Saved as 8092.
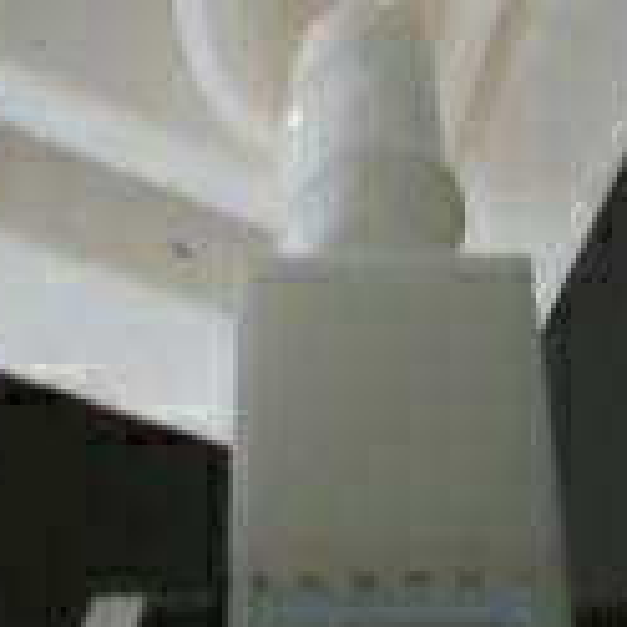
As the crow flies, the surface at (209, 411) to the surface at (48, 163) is 36 millimetres.
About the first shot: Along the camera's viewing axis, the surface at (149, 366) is 135 millimetres out.
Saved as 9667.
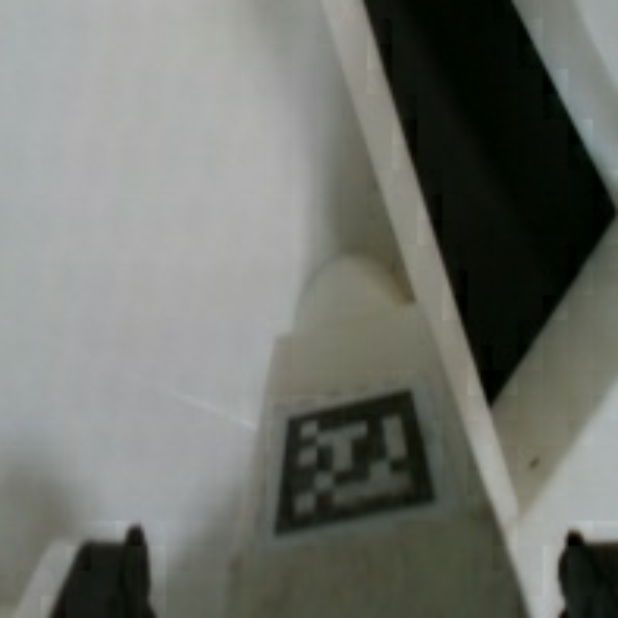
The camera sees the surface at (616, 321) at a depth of 112 millimetres.
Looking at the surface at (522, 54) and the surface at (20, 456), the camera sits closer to the surface at (522, 54).
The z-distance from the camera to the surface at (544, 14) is 105 millimetres.
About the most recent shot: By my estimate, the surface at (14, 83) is 126 millimetres from the camera.
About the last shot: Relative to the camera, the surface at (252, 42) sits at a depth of 121 millimetres.
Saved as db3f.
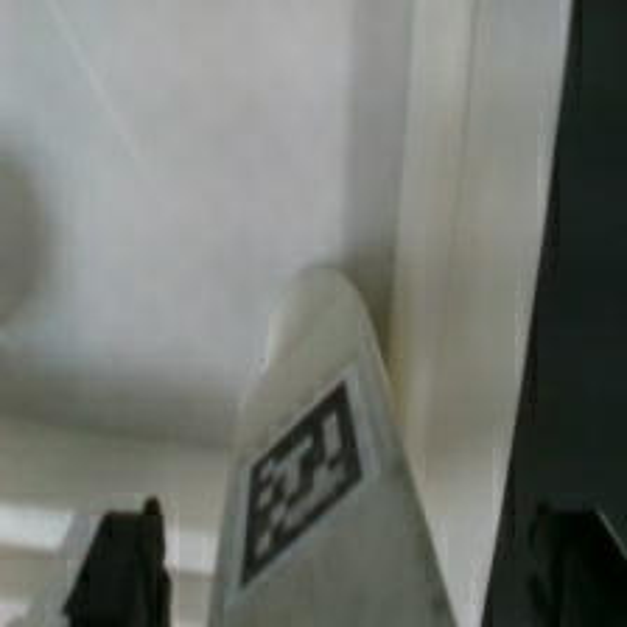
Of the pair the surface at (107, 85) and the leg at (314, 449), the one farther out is the surface at (107, 85).
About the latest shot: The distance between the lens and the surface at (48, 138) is 118 millimetres.
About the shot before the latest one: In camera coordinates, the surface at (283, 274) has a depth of 129 millimetres.
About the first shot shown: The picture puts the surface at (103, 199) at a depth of 129 millimetres.
